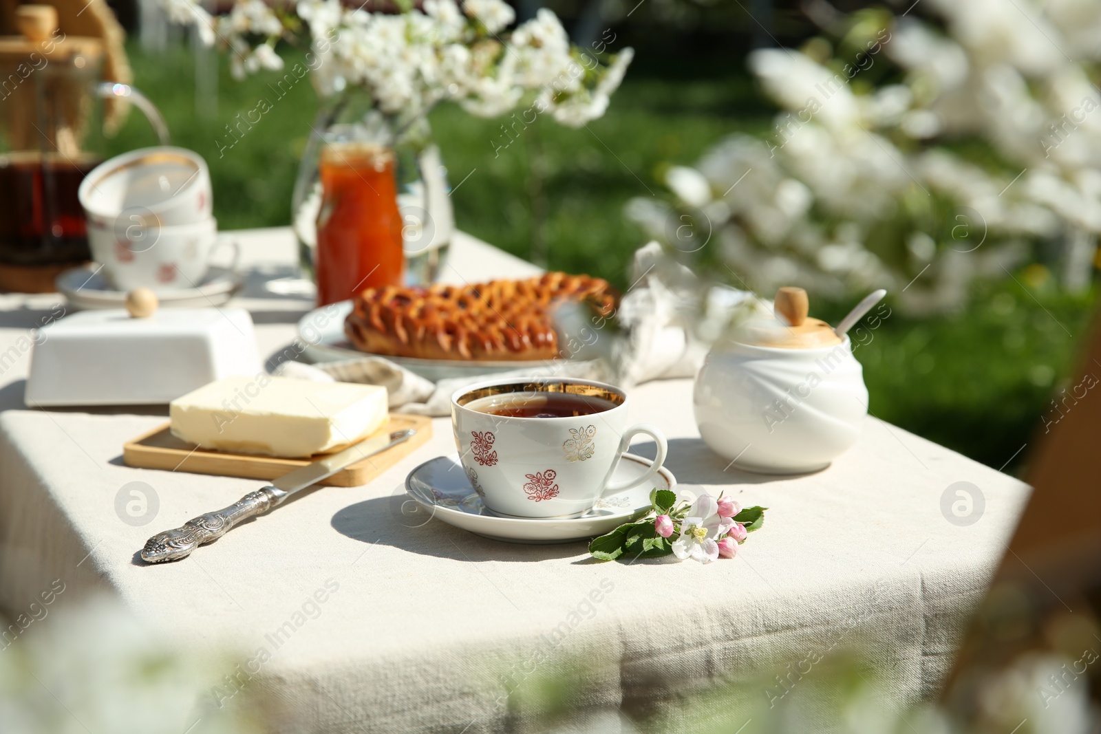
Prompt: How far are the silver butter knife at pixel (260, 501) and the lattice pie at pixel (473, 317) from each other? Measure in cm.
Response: 29.7 cm.

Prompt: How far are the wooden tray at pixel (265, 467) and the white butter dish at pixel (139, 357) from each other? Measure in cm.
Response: 16.8 cm.

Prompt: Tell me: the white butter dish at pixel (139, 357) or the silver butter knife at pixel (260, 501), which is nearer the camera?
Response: The silver butter knife.

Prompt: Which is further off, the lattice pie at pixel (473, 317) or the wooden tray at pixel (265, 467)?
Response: The lattice pie.

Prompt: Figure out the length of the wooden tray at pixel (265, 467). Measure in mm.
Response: 188 mm.

